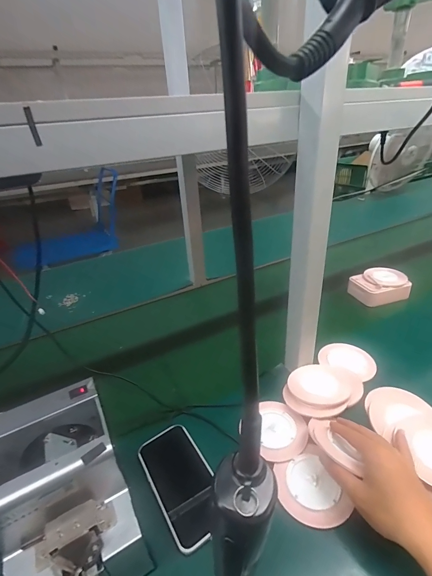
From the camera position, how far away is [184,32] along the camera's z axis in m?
0.63

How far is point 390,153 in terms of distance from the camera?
4.844ft

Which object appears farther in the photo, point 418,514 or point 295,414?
point 295,414

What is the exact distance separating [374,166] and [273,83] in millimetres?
1234

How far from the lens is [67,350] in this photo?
0.68 metres

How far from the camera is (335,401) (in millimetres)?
473

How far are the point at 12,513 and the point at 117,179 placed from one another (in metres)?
2.39

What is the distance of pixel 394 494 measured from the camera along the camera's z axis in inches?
12.43

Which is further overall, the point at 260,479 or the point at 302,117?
the point at 302,117

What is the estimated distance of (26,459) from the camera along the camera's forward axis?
0.35 metres

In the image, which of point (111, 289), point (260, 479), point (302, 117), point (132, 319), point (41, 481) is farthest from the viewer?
point (111, 289)

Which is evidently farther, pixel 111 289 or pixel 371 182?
pixel 371 182

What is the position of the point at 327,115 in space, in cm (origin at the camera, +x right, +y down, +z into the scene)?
(13.4, -20.8, 36.4)

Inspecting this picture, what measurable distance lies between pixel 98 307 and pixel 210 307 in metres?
0.47

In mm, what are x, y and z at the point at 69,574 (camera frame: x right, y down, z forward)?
(-134, 263, 276)

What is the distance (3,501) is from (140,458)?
18.1cm

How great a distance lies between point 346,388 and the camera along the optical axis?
481mm

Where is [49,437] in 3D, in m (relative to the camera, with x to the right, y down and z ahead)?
(-0.188, 0.169, 0.340)

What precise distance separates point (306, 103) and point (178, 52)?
1.407 ft

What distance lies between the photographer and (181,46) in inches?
25.14

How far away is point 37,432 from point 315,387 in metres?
0.40

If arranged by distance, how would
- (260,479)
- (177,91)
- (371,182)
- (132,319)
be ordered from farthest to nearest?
(371,182) → (132,319) → (177,91) → (260,479)

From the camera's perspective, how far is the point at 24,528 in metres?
0.29
